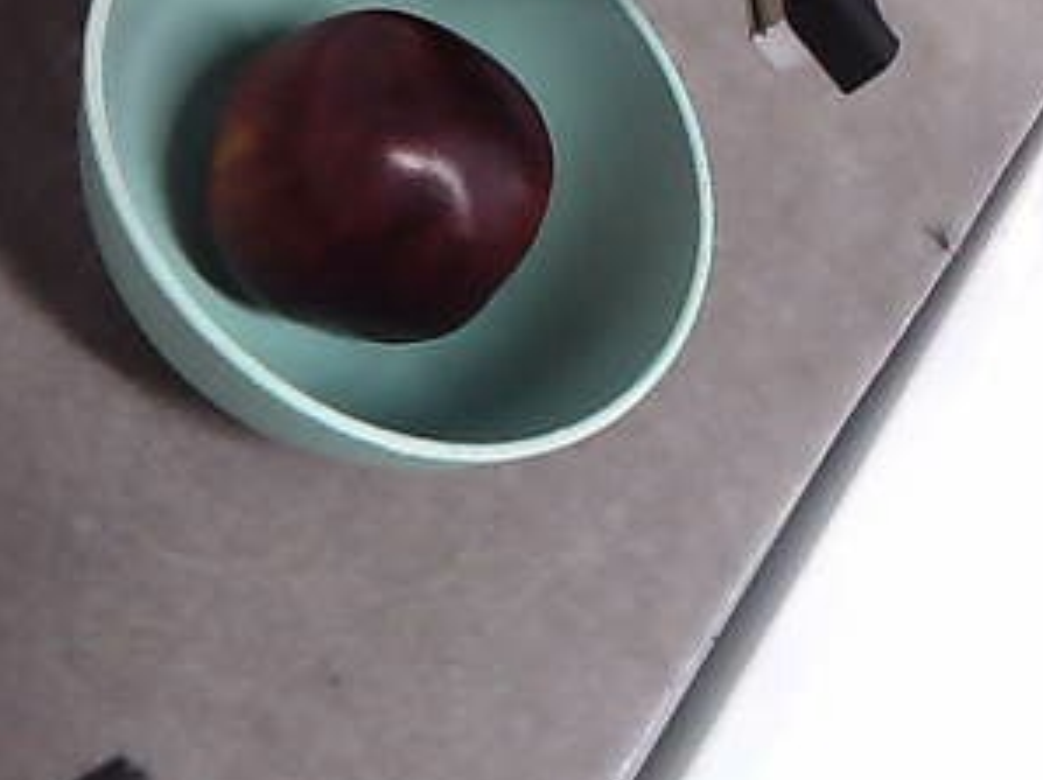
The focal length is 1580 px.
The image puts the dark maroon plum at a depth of 27.2 centimeters.
